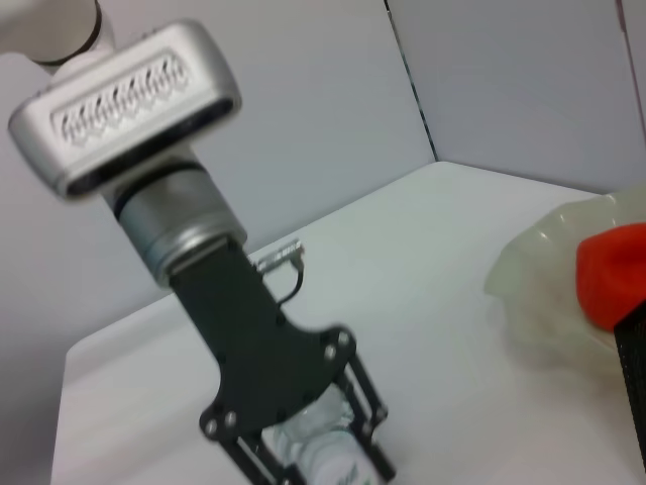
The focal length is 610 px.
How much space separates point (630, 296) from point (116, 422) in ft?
1.536

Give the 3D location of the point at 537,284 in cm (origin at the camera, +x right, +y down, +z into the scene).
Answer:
(16.0, 3.1, 47.5)

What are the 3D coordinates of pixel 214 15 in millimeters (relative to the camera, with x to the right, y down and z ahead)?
(-147, -290, 783)

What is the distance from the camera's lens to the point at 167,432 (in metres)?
0.547

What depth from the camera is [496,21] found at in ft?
2.174

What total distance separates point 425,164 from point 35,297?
583mm

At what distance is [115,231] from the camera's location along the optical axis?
82.6cm

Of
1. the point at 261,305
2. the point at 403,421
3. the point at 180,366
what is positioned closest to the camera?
the point at 261,305

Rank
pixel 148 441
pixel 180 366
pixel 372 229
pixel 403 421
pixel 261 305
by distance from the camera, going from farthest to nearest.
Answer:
pixel 372 229 > pixel 180 366 > pixel 148 441 > pixel 403 421 > pixel 261 305

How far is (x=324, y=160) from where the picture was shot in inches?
34.92

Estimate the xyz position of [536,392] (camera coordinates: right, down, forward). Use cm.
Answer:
(14.0, 10.1, 41.8)

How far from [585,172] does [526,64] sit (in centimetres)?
13.0

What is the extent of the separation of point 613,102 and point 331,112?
399mm

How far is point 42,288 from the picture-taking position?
2.670ft

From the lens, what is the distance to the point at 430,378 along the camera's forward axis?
474 millimetres

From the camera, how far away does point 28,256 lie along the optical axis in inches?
31.38

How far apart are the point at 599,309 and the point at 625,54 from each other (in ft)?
0.790

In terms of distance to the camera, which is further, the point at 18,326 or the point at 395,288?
the point at 18,326

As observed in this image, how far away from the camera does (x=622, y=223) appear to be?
491mm

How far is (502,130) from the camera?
0.748 m

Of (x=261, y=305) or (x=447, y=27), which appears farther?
(x=447, y=27)

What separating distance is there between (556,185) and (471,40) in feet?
0.638

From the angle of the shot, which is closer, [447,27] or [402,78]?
[447,27]
